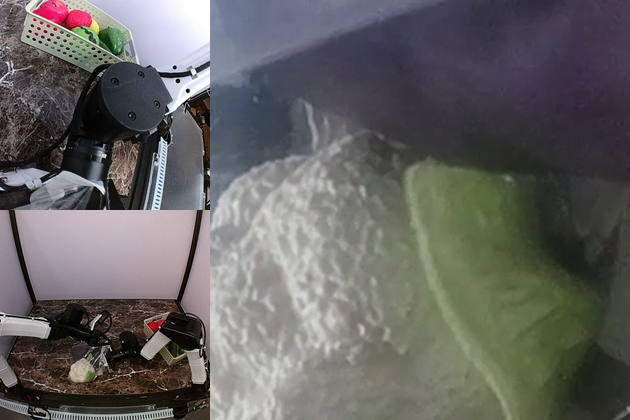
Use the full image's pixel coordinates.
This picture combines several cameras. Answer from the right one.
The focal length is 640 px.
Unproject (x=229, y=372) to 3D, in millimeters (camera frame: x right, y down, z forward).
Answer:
(-29, 26, 94)

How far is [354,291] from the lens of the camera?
0.293 feet

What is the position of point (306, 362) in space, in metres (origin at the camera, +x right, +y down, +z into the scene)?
(-0.016, 0.022, 0.088)

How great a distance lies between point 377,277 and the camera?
0.090 metres

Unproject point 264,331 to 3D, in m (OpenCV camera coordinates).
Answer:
(-0.023, 0.018, 0.092)

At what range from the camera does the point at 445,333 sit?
0.092 metres

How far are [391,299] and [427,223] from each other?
0.039 ft

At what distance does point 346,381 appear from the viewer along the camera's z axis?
0.089m

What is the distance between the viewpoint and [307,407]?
0.287 feet

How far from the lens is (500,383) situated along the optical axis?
0.090m

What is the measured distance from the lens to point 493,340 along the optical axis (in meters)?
0.090

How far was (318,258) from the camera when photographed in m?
0.091

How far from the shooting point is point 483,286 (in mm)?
92
